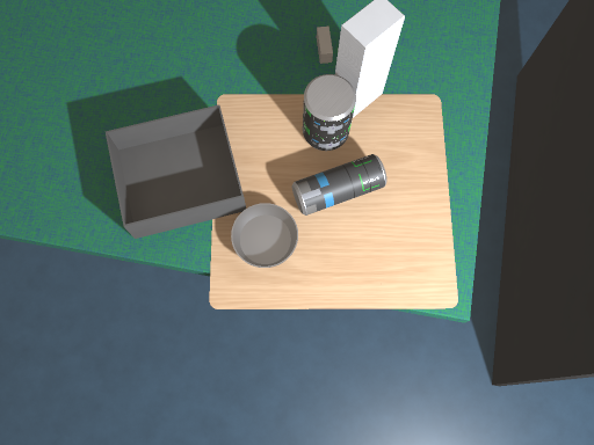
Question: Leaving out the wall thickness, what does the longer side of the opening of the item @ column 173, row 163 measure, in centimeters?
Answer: Around 16.6 cm.

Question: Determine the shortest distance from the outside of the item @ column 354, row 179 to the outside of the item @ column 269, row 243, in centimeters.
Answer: Around 1.6 cm.

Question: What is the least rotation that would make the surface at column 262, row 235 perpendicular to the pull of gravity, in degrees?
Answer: Around 0°.

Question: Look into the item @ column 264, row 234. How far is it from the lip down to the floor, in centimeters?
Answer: Around 2.4 cm.

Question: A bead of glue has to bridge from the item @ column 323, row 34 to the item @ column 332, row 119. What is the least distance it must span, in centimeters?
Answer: Around 8.4 cm.

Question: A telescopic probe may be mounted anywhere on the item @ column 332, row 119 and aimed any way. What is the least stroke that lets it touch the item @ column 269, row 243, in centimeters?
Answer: Around 11.7 cm.

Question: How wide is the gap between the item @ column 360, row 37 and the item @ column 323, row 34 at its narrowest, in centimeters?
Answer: Around 5.2 cm.

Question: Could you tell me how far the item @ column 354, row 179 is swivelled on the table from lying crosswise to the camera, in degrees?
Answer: Around 21°.

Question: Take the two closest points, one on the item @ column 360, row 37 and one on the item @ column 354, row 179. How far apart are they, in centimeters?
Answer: Around 7.7 cm.

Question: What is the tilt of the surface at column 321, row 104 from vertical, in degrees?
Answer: Around 90°.

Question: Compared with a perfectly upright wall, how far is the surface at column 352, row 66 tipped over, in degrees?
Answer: Around 0°.

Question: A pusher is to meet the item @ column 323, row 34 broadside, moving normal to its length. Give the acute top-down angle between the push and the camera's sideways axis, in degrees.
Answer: Around 9°.

